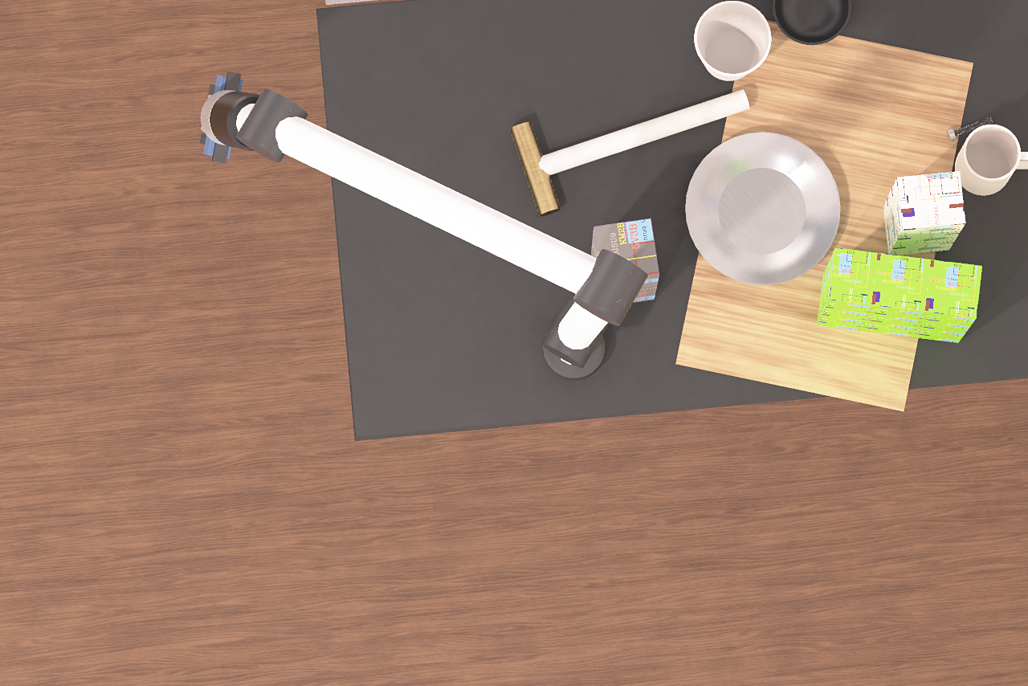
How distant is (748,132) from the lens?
526.2 centimetres

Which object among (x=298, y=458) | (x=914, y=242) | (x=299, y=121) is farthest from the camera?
(x=298, y=458)

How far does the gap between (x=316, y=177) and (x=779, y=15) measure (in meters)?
1.10

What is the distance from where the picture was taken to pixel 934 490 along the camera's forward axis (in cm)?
612.7

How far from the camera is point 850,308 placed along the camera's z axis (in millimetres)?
5063

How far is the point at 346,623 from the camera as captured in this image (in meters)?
6.10

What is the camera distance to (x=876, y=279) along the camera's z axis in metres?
5.02

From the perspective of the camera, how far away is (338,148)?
4727mm

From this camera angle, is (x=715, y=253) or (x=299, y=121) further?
(x=715, y=253)

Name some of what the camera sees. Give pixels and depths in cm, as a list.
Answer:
- box (923, 213): 504.6 cm

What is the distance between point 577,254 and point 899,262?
56.2 centimetres

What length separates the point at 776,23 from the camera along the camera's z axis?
17.322ft

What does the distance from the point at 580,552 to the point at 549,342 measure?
1.10 m

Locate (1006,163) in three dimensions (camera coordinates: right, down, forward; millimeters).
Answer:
(586, -213, 5254)

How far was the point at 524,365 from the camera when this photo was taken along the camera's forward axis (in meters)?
5.23

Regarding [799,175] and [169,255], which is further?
[169,255]

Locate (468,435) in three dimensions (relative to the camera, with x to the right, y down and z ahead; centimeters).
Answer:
(-6.3, 12.9, 613.8)

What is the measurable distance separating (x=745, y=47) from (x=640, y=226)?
34.2cm
